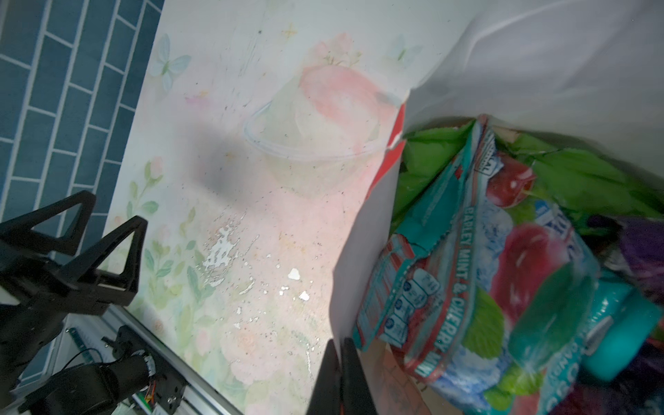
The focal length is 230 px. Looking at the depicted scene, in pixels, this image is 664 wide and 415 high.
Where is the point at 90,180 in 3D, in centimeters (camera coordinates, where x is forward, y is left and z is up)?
(51.4, 54.5, 7.6)

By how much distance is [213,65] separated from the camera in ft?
1.424

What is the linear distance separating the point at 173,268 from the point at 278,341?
10.00 inches

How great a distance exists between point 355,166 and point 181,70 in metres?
0.407

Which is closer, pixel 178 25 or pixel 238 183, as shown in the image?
pixel 238 183

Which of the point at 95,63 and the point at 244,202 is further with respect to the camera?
the point at 95,63

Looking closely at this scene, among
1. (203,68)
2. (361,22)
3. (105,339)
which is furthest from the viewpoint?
(105,339)

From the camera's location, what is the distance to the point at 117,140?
532mm

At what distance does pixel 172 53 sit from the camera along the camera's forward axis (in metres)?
0.468

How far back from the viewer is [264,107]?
396mm

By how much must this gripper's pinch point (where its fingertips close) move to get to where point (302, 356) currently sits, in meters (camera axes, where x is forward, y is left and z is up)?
(0.267, 0.054, -0.151)

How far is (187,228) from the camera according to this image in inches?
17.50

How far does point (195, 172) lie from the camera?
442mm

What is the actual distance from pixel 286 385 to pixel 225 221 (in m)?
0.273

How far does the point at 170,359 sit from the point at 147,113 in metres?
0.465

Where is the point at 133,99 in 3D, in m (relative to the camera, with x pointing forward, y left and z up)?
(0.533, 0.468, 0.252)

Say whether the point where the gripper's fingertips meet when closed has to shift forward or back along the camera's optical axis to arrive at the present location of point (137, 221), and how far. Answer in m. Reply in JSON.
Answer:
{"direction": "forward", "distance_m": 0.152}

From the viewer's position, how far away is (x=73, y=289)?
209 mm

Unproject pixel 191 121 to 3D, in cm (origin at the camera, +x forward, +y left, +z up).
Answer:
(44.9, 28.1, 17.2)

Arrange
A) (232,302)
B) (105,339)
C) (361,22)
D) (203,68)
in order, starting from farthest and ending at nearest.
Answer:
(105,339)
(203,68)
(232,302)
(361,22)

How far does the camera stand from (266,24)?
1.306ft

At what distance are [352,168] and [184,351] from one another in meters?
0.445

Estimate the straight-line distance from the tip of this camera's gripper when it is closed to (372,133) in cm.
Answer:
29.7

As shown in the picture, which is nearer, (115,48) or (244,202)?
(244,202)

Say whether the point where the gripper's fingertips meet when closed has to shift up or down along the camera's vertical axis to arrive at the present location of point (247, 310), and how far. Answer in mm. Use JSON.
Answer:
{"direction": "down", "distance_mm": 97}

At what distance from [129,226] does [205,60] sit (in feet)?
1.150

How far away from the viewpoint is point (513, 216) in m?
0.141
